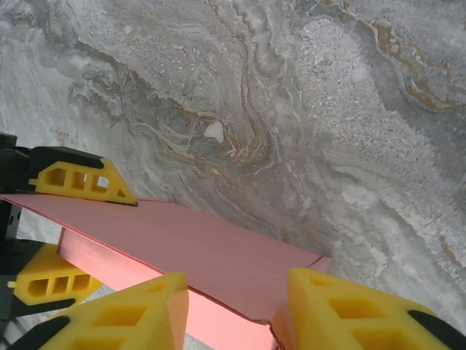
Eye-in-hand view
Question: Relative to my gripper, is the box @ column 204, row 248 on the left or the right? Tell me briefly.
Answer: The box @ column 204, row 248? left.

Question: Estimate the distance from the camera to the box @ column 204, row 248. Tell me briefly.
Answer: 15.0cm or so.

